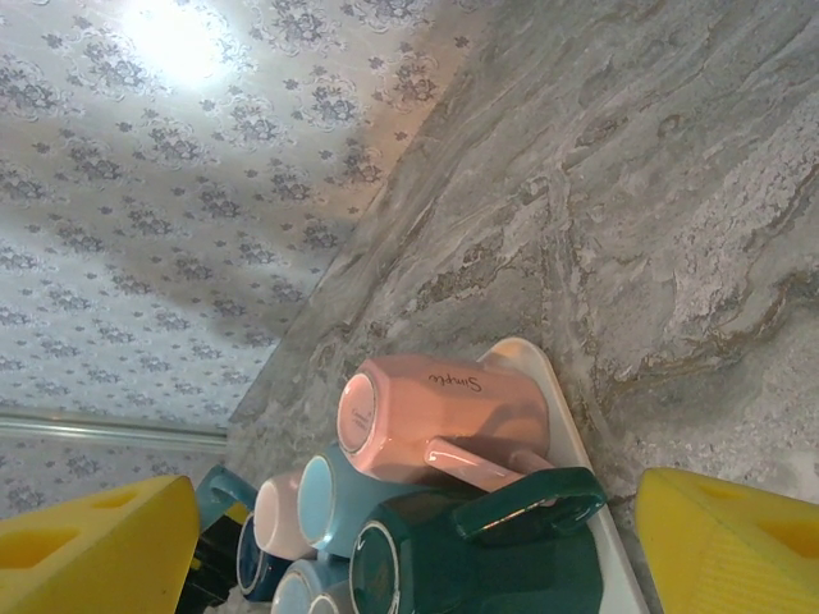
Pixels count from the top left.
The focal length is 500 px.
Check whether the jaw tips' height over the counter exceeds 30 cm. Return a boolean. False
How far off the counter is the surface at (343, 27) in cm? Its height is 12.1 cm.
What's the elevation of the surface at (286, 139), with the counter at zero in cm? Its height is 12.5 cm.
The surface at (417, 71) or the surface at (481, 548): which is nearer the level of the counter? It's the surface at (417, 71).
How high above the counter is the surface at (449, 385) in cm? It's 7.7 cm up.
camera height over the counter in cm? It's 24.7 cm up.
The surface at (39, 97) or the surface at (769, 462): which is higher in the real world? The surface at (39, 97) is higher.
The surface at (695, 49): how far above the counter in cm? It's 0.0 cm up.
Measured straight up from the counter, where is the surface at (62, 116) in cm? Its height is 32.6 cm.
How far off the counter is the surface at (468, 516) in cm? It's 8.6 cm up.
